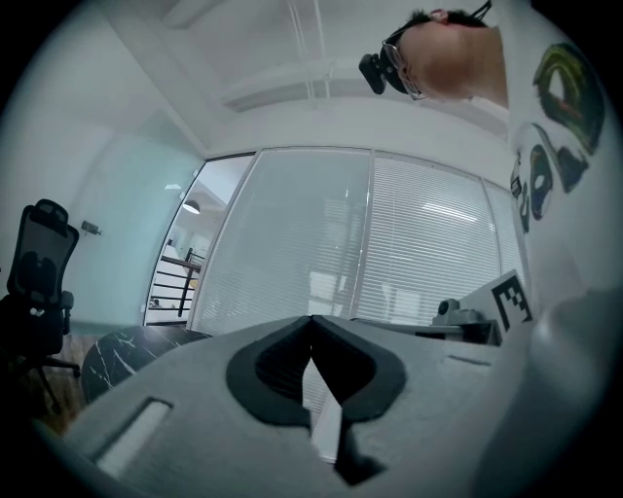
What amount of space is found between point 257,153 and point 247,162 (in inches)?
10.19

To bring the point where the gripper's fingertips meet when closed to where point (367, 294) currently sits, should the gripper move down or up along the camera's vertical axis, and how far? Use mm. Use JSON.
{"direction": "down", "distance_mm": 219}

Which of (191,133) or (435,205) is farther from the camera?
(191,133)

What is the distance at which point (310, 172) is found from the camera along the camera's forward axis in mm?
1144

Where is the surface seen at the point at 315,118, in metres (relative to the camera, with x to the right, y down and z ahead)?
(0.056, -1.402, 1.315)

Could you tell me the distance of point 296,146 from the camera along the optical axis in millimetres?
1264

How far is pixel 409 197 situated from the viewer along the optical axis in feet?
3.023

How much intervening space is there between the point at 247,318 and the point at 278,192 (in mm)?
954

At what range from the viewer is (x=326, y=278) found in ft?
2.762

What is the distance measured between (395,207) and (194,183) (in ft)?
7.392

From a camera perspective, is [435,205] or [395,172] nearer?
[435,205]

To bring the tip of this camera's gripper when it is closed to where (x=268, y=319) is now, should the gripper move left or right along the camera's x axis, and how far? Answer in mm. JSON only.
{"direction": "left", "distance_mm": 266}

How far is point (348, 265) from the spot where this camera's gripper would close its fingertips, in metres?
0.768

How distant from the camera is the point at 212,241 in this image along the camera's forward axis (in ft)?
3.559

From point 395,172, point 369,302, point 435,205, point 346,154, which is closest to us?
point 369,302

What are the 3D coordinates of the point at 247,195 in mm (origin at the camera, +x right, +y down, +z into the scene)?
(-547, -433, 1186)

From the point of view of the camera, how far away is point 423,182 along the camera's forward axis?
0.942m

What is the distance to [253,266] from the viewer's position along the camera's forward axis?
0.950 meters

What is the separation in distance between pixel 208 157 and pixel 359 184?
195.2 cm

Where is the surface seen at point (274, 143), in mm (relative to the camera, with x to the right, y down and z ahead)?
(-375, -1046, 1303)

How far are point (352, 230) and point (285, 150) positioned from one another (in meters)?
1.077

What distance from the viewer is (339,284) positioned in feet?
2.684

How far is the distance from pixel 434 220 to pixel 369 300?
2.352 ft

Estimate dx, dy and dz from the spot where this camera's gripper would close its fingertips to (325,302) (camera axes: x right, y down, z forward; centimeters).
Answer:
(7.6, 26.6, 68.9)

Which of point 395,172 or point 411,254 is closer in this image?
point 411,254

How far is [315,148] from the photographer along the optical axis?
1.231 metres

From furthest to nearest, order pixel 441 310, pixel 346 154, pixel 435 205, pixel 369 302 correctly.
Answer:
pixel 346 154 > pixel 435 205 > pixel 369 302 > pixel 441 310
